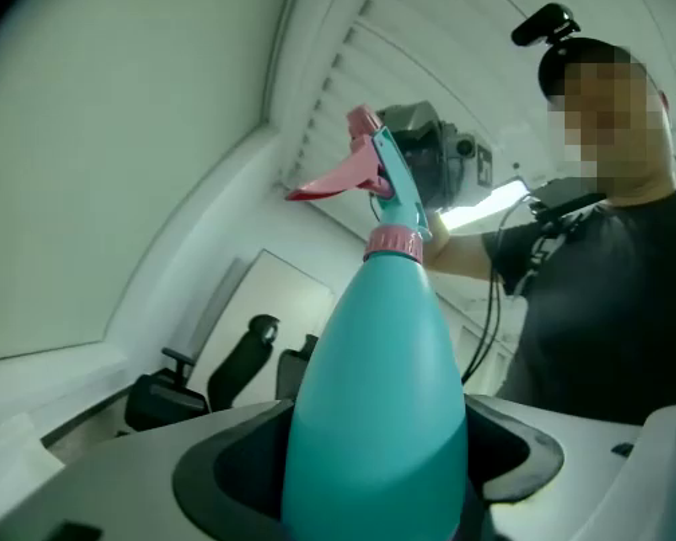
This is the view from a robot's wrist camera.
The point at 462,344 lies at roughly eleven feet from the camera.
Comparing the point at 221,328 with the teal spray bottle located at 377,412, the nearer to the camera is the teal spray bottle located at 377,412.
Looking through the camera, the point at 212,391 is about three feet away.
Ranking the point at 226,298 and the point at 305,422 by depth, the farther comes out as the point at 226,298.
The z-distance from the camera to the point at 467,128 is four feet.
